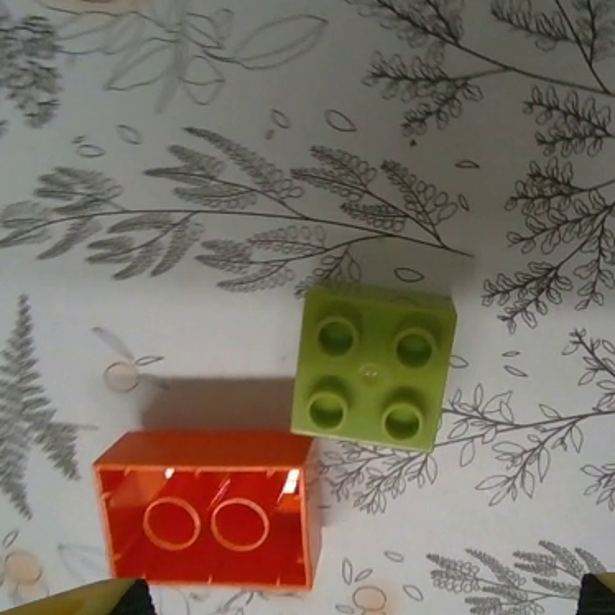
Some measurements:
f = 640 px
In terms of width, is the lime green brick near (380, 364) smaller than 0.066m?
yes
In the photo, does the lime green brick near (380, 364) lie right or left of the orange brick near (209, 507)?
right
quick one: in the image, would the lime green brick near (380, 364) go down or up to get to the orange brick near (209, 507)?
down
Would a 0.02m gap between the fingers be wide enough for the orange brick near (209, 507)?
no
